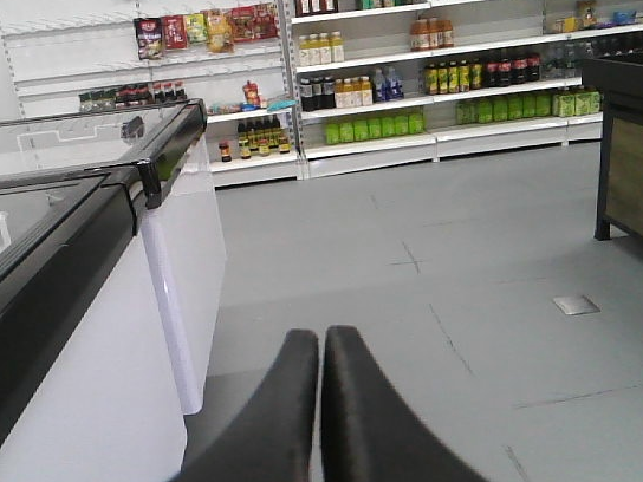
### Length of the straight line joining point (317, 300) and point (287, 481)? In inches, please.
I get 86.9 in.

### Is the camera closer to point (287, 481) than to point (192, 320)? (Y/N)
Y

### Work out how far point (273, 448) is from the camera's viewpoint. In inches, please.
Somewhere near 3.0 in.

### Need depth of point (367, 203) from the camera. In inches, please.
Close to 130.4 in.

### Looking at this photo, what's the depth of point (410, 204)? In inches, please.
It's about 126.0 in away.

